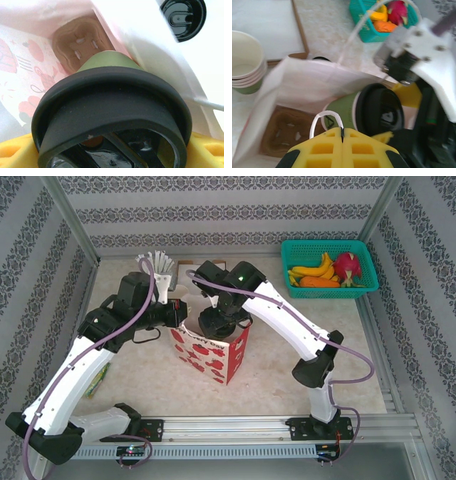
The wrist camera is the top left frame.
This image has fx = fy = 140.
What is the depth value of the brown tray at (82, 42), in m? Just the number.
0.295
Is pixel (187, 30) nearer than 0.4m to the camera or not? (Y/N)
Y
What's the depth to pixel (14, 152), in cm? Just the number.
6.9
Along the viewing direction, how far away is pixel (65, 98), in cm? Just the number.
7.1
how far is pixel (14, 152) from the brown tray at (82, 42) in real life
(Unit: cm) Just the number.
26.0
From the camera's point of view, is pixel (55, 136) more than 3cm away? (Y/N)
Y
